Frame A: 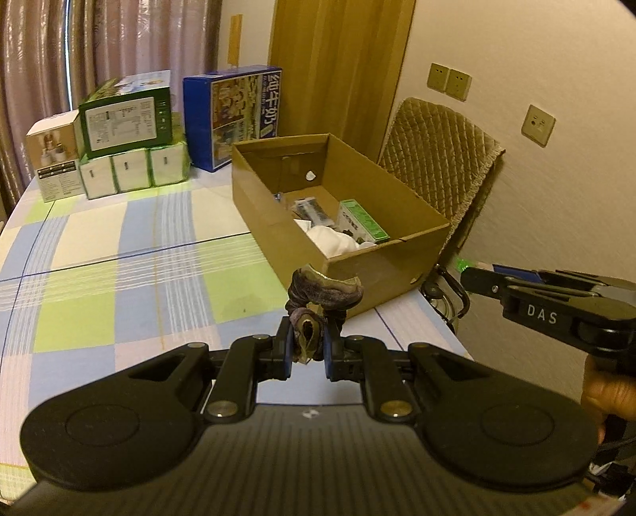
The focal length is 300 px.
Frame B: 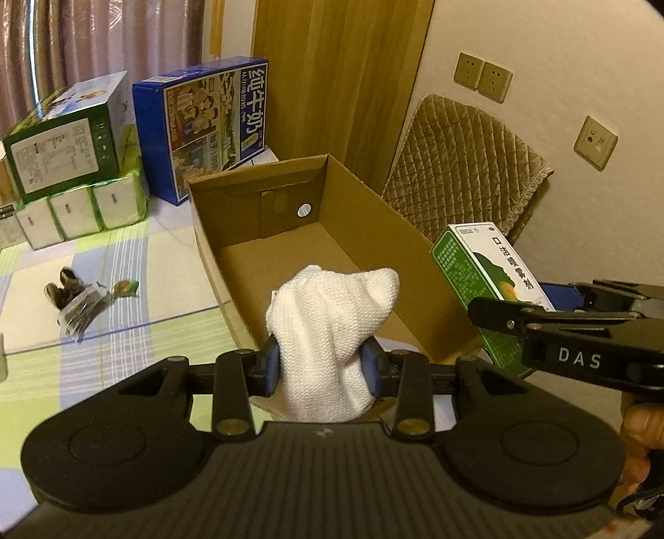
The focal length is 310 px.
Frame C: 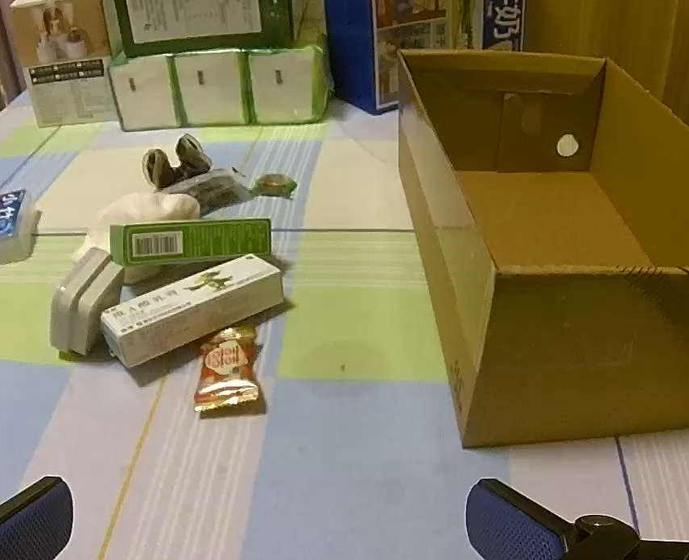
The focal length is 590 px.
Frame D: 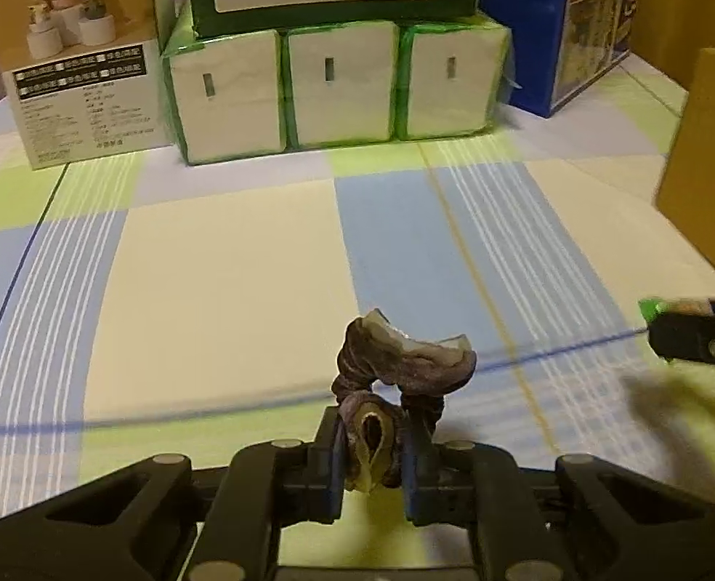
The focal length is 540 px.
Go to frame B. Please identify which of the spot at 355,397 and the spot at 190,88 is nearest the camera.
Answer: the spot at 355,397
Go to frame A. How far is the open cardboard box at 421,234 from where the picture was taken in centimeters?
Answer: about 35.7cm
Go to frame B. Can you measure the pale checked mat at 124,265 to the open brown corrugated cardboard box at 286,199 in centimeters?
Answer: about 27.4cm
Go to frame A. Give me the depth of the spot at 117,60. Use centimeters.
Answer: about 102.0cm
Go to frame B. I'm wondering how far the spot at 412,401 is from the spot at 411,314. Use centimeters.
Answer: about 33.0cm
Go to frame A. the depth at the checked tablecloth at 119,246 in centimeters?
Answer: about 45.0cm
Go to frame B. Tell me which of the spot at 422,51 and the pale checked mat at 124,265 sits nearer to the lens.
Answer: the pale checked mat at 124,265
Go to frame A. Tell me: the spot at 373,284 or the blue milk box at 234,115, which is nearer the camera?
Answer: the spot at 373,284
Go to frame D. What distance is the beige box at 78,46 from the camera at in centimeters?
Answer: about 33.2cm
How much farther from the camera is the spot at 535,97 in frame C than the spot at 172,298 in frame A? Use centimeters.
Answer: 15.8cm
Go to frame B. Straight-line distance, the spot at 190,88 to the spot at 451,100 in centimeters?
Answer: about 63.0cm
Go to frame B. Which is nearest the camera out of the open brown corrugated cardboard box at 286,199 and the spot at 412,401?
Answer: the spot at 412,401
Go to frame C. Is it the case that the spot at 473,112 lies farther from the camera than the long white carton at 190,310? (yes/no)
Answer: yes
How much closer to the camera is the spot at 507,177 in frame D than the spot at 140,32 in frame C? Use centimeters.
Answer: 24.7cm
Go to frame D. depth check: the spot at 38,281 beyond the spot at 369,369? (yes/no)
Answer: yes
